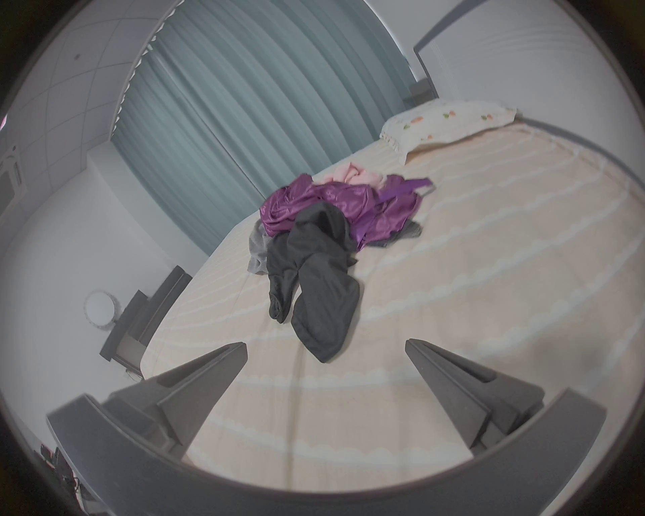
Looking at the spot at (170, 231) and the spot at (313, 312), the camera sits closer to the spot at (313, 312).
The additional distance from the camera to the spot at (294, 147), beyond the spot at (291, 261), is 39.1 inches.
The camera is separated from the spot at (251, 295) by 16.2 inches.
From the lens, the spot at (405, 245) is about 10.0 inches away.
Taking depth into account, the spot at (170, 231) and the spot at (294, 147) are 88.4 inches apart.
Seen from the camera, the spot at (248, 327) lies at a depth of 12.9 inches.
